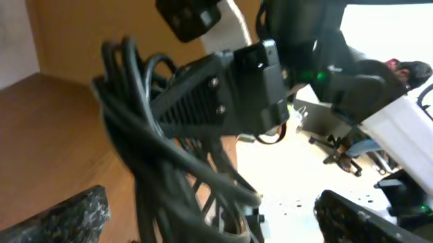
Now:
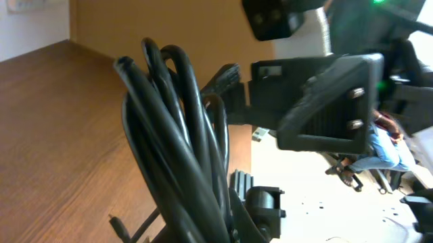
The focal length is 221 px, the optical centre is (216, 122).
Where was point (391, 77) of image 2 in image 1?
[328, 67]
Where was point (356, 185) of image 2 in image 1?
[356, 170]
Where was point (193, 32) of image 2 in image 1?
[162, 47]
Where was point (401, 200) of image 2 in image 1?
[375, 186]
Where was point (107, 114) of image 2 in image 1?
[84, 141]
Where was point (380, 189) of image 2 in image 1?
[380, 170]
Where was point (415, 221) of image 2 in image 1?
[389, 205]
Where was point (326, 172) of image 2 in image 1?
[324, 162]
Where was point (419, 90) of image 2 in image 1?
[353, 79]
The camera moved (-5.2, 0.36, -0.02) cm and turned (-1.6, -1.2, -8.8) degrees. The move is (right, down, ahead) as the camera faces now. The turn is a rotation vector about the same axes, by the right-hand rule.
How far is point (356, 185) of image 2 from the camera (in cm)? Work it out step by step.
In image 1: (356, 170)
Lens distortion: small
With the camera's turn undone = (356, 170) rotated by (1.6, 1.2, 8.8) degrees = (353, 185)
Disparity in x = 353 - 356 = -3 px, too small to triangulate
Depth by eye ≈ 262.2 cm
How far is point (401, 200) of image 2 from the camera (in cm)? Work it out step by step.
In image 1: (375, 186)
Lens distortion: small
With the camera's turn undone = (375, 186) rotated by (1.6, 1.2, 8.8) degrees = (369, 204)
Disparity in x = 369 - 401 = -32 px
Pixels from centre = 369 - 216 = 153 px
Depth = (focal length · move right - pixels from centre · move ahead) / disparity = (221 · (-5.2) - 153 · (-0.02)) / (-32) = (-1149.2 - (-3.06)) / (-32) = -1146.14 / (-32) = 35.8 cm
